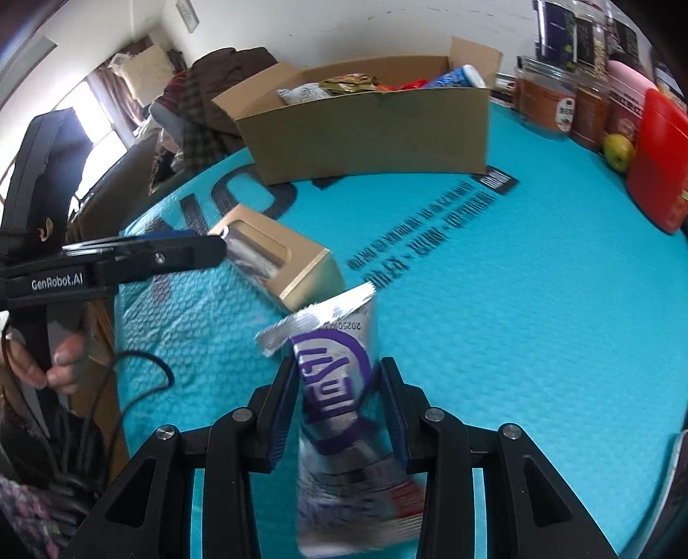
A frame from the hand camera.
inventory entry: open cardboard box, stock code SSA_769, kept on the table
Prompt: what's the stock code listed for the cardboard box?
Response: the stock code for the box is SSA_769.

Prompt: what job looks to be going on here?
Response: handling packaged items with grippers

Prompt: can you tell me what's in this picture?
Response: a black gripper is around a silver and purple packet on a teal-covered table, with a second gripper at the left, an open cardboard box and some jars further back.

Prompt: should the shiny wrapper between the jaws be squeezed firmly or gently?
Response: gently

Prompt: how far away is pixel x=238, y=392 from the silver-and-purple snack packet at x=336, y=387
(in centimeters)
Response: Just about 7.9 cm.

